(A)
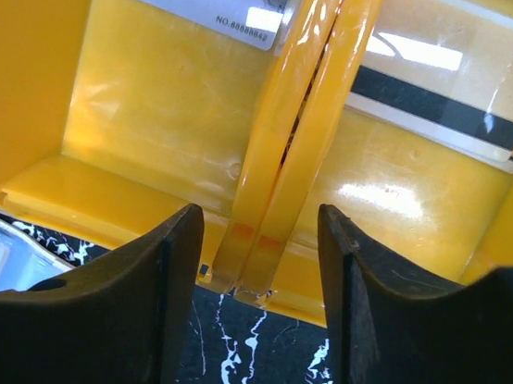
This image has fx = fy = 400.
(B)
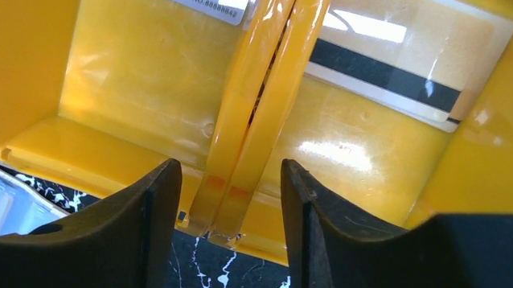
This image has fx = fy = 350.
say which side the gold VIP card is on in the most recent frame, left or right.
Right
